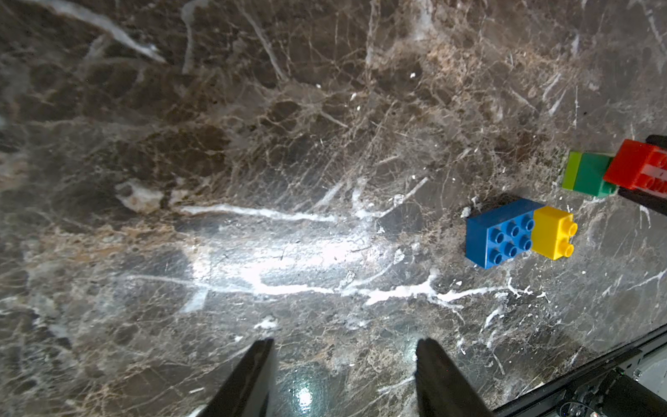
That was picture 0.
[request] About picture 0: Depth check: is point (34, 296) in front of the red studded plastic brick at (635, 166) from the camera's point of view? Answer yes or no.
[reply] Yes
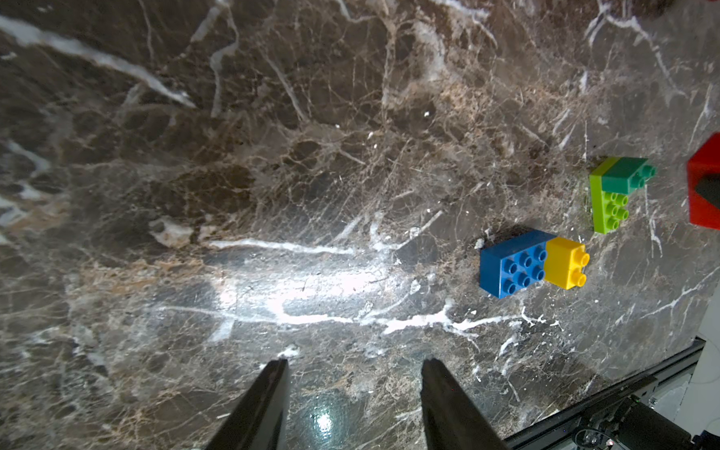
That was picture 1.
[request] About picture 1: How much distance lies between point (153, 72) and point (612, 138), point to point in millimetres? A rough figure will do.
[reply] About 351 mm
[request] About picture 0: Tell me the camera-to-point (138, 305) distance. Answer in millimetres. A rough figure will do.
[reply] About 141 mm
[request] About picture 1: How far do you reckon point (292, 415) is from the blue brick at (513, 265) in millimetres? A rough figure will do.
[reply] About 184 mm
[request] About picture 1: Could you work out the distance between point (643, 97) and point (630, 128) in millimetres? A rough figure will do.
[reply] About 28 mm
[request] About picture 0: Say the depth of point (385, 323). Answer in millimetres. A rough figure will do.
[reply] About 210 mm
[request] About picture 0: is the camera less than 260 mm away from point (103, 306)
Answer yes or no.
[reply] Yes
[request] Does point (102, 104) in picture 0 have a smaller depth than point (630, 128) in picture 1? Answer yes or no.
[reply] Yes
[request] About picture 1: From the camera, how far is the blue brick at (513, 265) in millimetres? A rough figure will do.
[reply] About 206 mm
